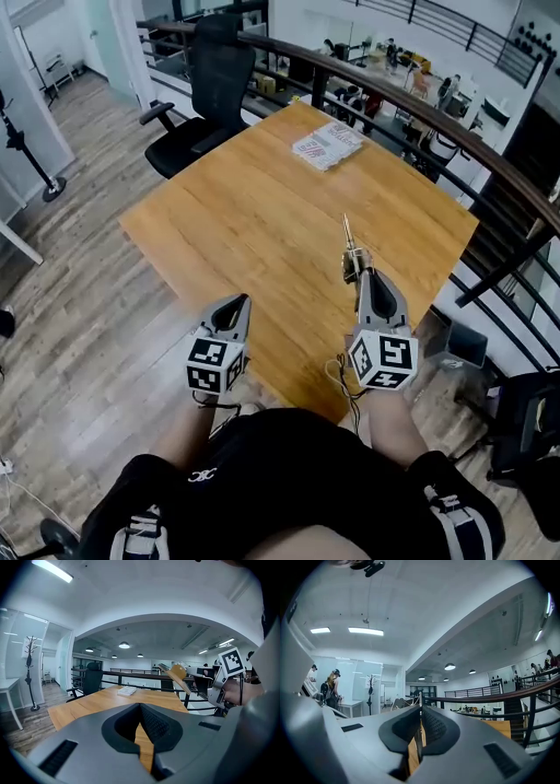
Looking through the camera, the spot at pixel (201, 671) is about 6.2 in away.
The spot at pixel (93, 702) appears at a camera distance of 20.8 in.
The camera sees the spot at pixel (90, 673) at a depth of 49.2 in.
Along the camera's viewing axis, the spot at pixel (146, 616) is 46.3 in out.
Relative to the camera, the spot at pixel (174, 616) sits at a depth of 41.2 in.
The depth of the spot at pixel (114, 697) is 27.5 in.
